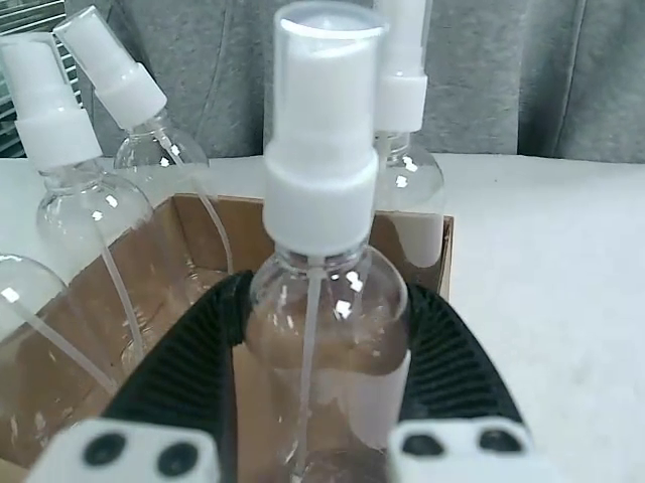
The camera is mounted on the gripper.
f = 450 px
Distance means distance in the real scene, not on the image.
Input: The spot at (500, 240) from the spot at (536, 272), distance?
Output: 1.4 in
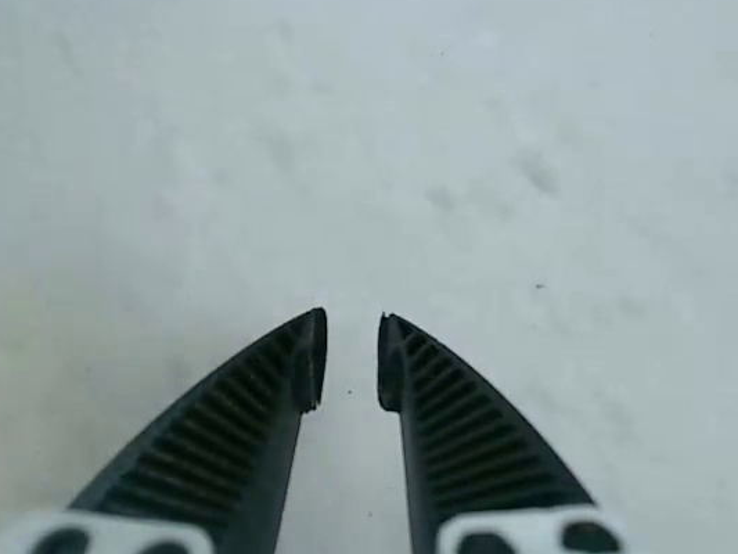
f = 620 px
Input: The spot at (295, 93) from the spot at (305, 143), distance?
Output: 0.7 in
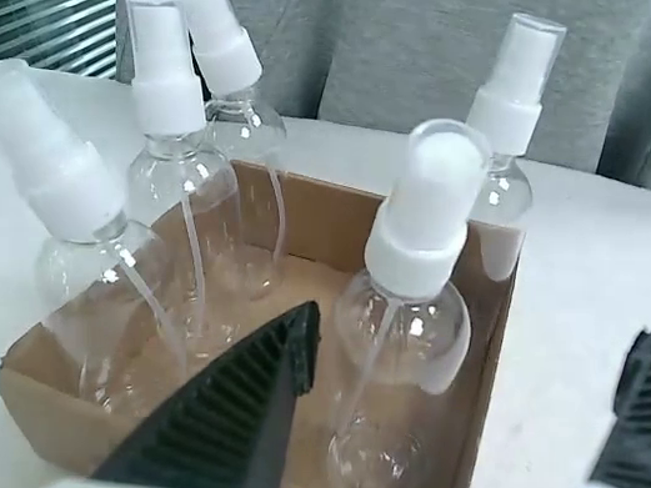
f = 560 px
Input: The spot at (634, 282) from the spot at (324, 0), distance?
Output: 11.2 in
